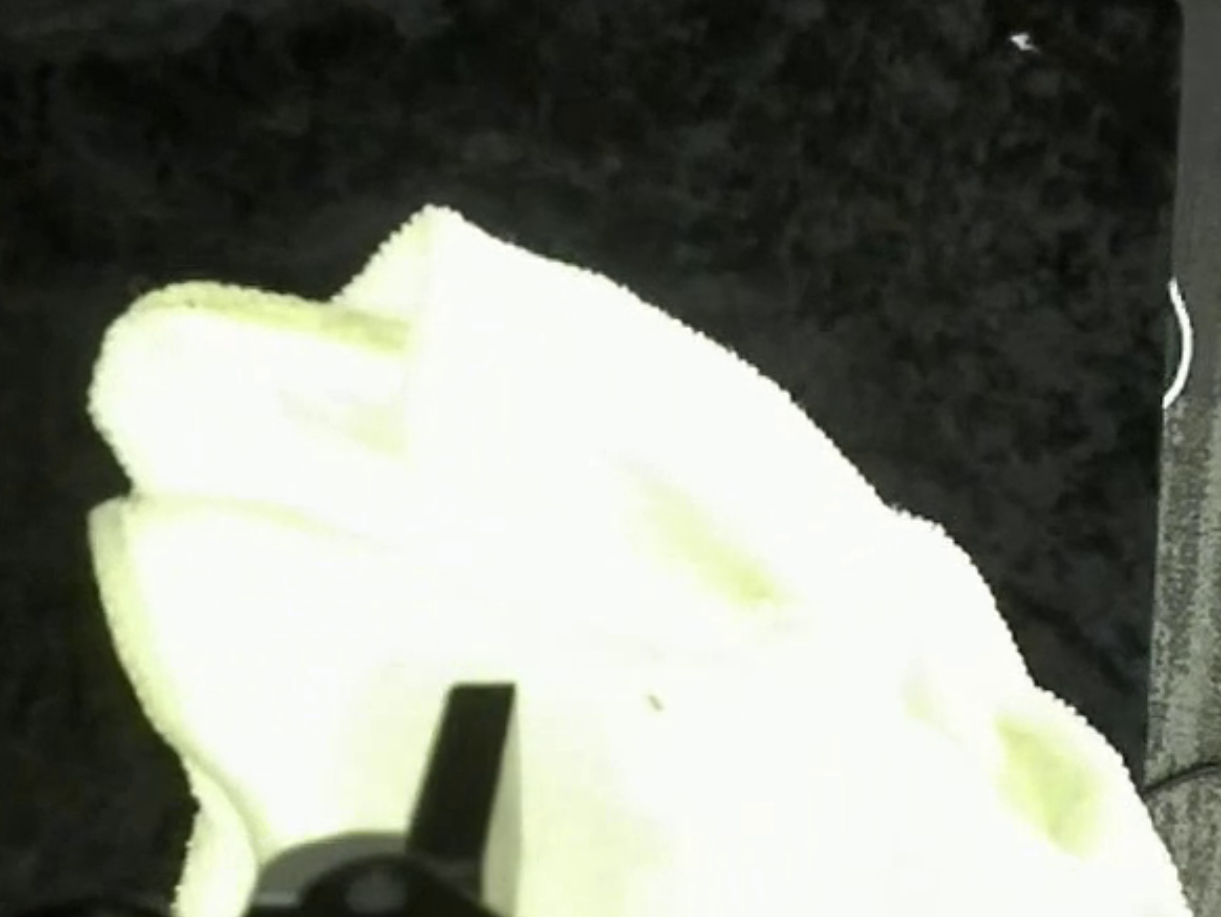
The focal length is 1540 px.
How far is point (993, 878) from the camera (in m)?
0.218
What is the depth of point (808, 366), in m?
0.288
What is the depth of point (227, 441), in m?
0.215
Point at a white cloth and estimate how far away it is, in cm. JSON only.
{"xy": [477, 481], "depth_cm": 22.2}
